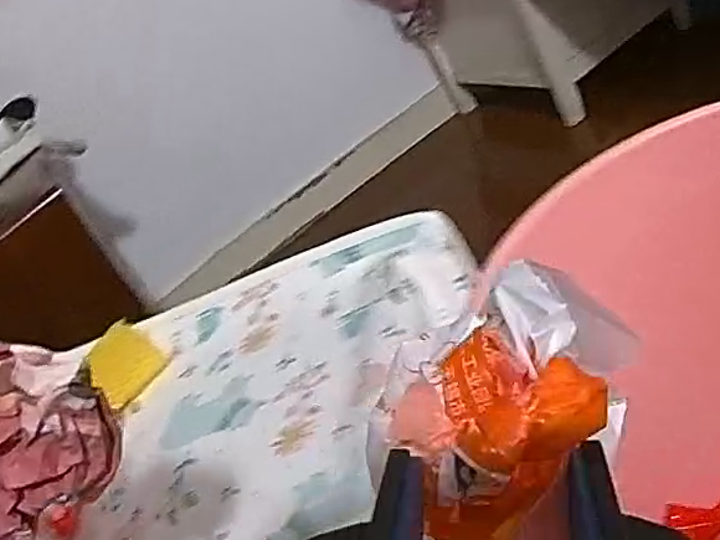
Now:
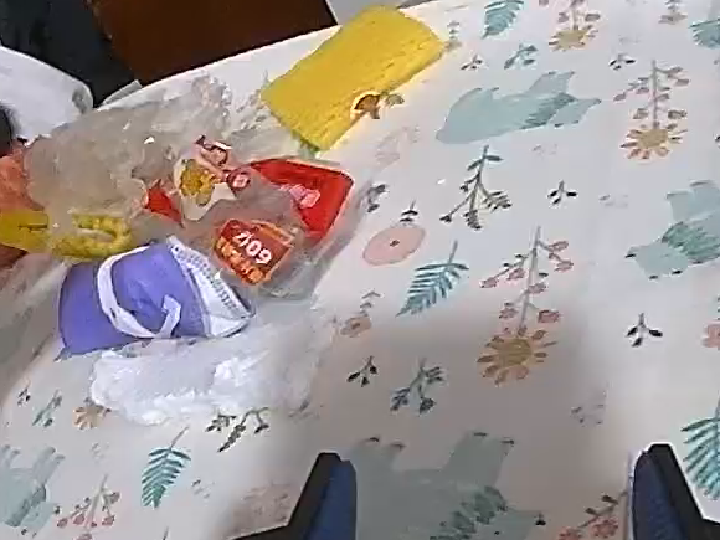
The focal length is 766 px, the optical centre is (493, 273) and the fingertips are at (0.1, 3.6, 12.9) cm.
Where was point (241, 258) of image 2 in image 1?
out of view
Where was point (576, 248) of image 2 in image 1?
[233, 538]
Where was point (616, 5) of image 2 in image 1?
[290, 303]
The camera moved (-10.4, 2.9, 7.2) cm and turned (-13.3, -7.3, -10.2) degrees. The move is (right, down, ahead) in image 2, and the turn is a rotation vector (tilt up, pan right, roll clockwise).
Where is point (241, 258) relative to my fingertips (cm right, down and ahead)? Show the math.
Match in image 1: out of view, so can't triangulate
Depth: about 23.8 cm
Right of the camera: about -8.2 cm
Down from the camera: about -0.5 cm
Offset = (right, down, depth) - fingertips = (-8.2, -0.5, 23.8) - (0.1, 3.6, 12.9) = (-8.3, -4.1, 10.9) cm
Is that point where the fingertips would close? no
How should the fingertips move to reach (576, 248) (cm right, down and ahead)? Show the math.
Match in image 1: (233, 538)
Lens distortion: too large to triangulate
Depth: about 23.4 cm
Right of the camera = (x - centre x) * depth / focal length = (576 - 493) * 23.4 / 766 = 2.5 cm
Down from the camera = (y - centre y) * depth / focal length = (248 - 273) * 23.4 / 766 = -0.8 cm
Offset = (right, down, depth) - fingertips = (2.5, -0.8, 23.4) - (0.1, 3.6, 12.9) = (2.4, -4.4, 10.5) cm
Is that point where the fingertips would close? no
